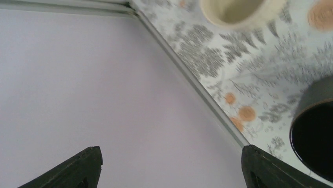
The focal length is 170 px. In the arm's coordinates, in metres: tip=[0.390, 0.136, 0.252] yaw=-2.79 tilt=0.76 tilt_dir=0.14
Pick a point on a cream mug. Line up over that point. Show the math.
Cream mug: at (235, 11)
Where the gripper would land: (276, 81)
Gap right in the image ≈ -0.068 m
Gap up in the image ≈ 0.106 m
Image right, in the arm's axes = (cos(yaw), sin(yaw)) = (cos(-2.79), sin(-2.79)) = (-0.939, -0.344)
Image up, in the arm's axes = (-sin(yaw), cos(yaw)) = (0.344, -0.939)
Move = gap right * image right + gap up * image up = -0.068 * (-0.939, -0.344) + 0.106 * (0.344, -0.939) = (0.100, -0.076) m
New position = tip + move = (0.390, 0.136) + (0.100, -0.076) = (0.490, 0.060) m
Distance to move = sqrt(0.100^2 + (-0.076)^2) = 0.126 m
Already lined up (within 0.02 m)? 0.126 >= 0.02, so no
